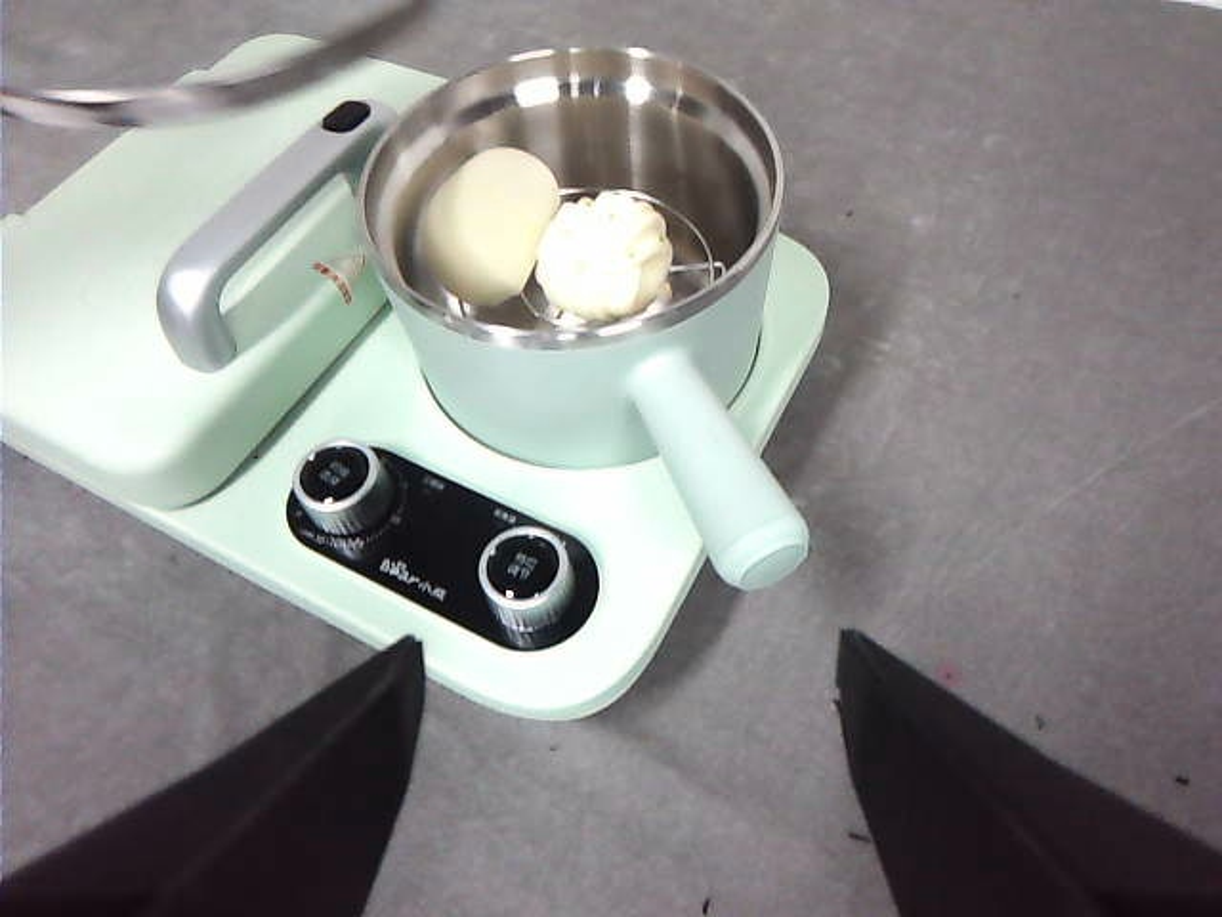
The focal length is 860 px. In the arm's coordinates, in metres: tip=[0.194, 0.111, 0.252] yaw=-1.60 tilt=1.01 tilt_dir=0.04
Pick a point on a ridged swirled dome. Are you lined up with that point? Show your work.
Ridged swirled dome: pixel (606, 255)
Going straight down, the gripper lands: below the picture
Gap right in the picture ≈ -0.020 m
Gap up in the picture ≈ 0.210 m
Picture right, in the arm's axes = (cos(yaw), sin(yaw)) = (cos(-1.60), sin(-1.60)) = (-0.029, -1.000)
Picture up, in the arm's axes = (-sin(yaw), cos(yaw)) = (1.000, -0.029)
Move = gap right × picture right + gap up × picture up = -0.020 × (-0.029, -1.000) + 0.210 × (1.000, -0.029) = (0.211, 0.014) m
Goal = tip + move = (0.194, 0.111) + (0.211, 0.014) = (0.405, 0.125) m
Length of the move = √(0.211² + 0.014²) = 0.211 m
Lined up (within 0.02 m)? 0.211 ≥ 0.02, so no
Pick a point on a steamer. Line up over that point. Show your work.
Steamer: pixel (575, 373)
Going straight down, the gripper lands: below the picture
Gap right in the picture ≈ -0.029 m
Gap up in the picture ≈ 0.148 m
Picture right, in the arm's axes = (cos(yaw), sin(yaw)) = (cos(-1.60), sin(-1.60)) = (-0.029, -1.000)
Picture up, in the arm's axes = (-sin(yaw), cos(yaw)) = (1.000, -0.029)
Move = gap right × picture right + gap up × picture up = -0.029 × (-0.029, -1.000) + 0.148 × (1.000, -0.029) = (0.149, 0.025) m
Goal = tip + move = (0.194, 0.111) + (0.149, 0.025) = (0.343, 0.136) m
Length of the move = √(0.149² + 0.025²) = 0.151 m
Lined up to begin with (within 0.02 m)? 0.151 ≥ 0.02, so no
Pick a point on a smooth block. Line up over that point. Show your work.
Smooth block: pixel (487, 224)
Going straight down, the gripper lands: below the picture
Gap right in the picture ≈ -0.065 m
Gap up in the picture ≈ 0.221 m
Picture right, in the arm's axes = (cos(yaw), sin(yaw)) = (cos(-1.60), sin(-1.60)) = (-0.029, -1.000)
Picture up, in the arm's axes = (-sin(yaw), cos(yaw)) = (1.000, -0.029)
Move = gap right × picture right + gap up × picture up = -0.065 × (-0.029, -1.000) + 0.221 × (1.000, -0.029) = (0.223, 0.059) m
Goal = tip + move = (0.194, 0.111) + (0.223, 0.059) = (0.417, 0.170) m
Length of the move = √(0.223² + 0.059²) = 0.231 m
Lined up to begin with (within 0.02 m)? 0.231 ≥ 0.02, so no
